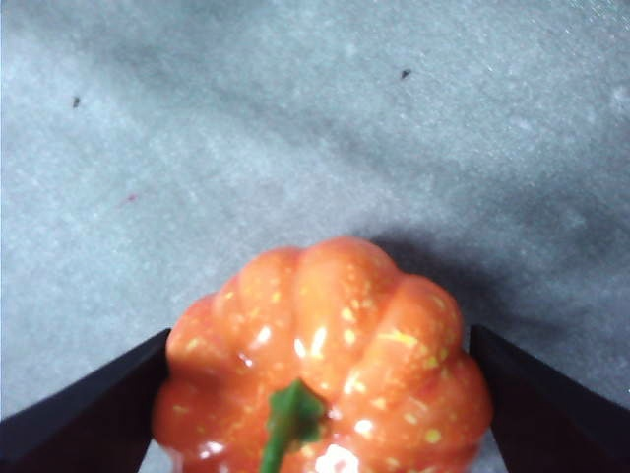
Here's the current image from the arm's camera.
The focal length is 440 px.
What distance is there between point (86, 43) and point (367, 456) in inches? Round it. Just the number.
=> 7
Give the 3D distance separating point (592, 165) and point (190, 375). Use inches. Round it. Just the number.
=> 5
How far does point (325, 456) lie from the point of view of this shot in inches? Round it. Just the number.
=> 4
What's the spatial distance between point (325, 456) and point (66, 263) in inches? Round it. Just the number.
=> 5
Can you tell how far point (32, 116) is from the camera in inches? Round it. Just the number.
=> 7
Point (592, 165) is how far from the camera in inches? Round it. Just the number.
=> 5
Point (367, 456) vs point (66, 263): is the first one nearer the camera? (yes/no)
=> yes
